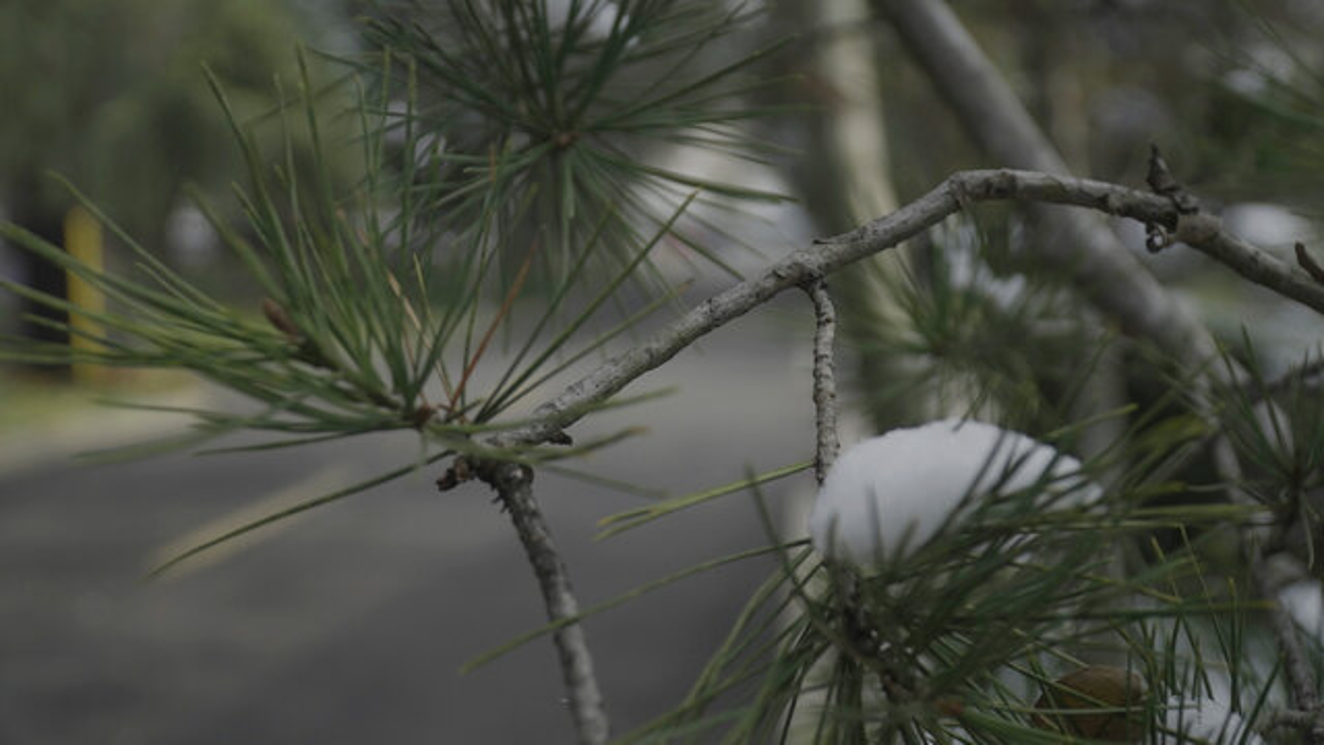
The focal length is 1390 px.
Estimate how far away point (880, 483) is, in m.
0.425
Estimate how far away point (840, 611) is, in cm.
43.4
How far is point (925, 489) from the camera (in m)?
0.428
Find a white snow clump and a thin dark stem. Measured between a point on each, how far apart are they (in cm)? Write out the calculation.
White snow clump: at (925, 485), depth ≈ 42.8 cm
Thin dark stem: at (824, 377), depth ≈ 46.1 cm
Difference across the image ≈ 4.3 cm
Depth difference = 46.1 − 42.8 = 3.3 cm
Distance = √(difference across the image² + depth difference²) = √(4.3² + 3.3²) = 5.4 cm
